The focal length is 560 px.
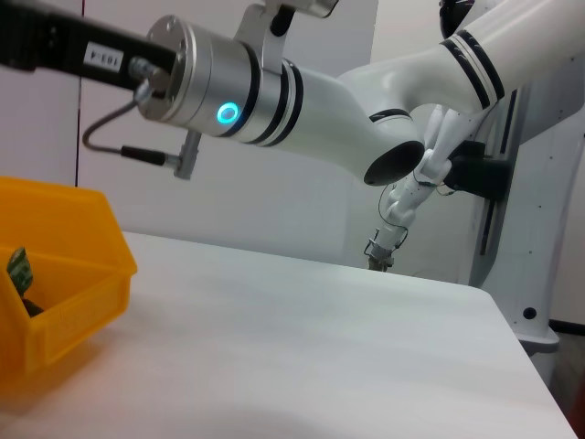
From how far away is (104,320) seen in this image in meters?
0.430

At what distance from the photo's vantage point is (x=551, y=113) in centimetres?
180.1

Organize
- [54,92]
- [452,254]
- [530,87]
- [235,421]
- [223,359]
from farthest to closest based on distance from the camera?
[452,254] > [530,87] > [54,92] > [223,359] > [235,421]

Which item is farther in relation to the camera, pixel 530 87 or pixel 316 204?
pixel 530 87

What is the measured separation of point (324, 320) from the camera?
56.9cm

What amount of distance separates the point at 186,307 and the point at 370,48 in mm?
418

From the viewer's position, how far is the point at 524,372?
50.3 centimetres

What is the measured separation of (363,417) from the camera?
399 millimetres

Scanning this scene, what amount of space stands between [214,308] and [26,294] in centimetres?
17.4

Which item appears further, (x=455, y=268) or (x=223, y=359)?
(x=455, y=268)

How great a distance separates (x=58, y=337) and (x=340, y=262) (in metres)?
0.491

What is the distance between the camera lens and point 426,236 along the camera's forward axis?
2603 mm

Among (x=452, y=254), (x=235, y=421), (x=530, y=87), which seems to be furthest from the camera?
(x=452, y=254)

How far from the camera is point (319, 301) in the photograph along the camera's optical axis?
623 millimetres

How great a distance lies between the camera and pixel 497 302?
6.438 ft

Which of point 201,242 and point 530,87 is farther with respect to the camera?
point 530,87

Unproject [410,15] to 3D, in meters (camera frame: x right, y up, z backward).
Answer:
(0.549, 0.915, -2.480)

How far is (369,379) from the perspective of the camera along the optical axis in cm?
45.7

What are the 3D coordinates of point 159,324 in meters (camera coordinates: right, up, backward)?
(-0.118, -0.095, -0.518)

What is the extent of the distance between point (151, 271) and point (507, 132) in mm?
1592

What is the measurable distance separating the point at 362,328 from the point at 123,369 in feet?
0.782

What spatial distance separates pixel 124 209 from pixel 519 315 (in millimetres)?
1589

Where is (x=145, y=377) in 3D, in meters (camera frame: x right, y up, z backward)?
(-0.106, -0.117, -0.421)
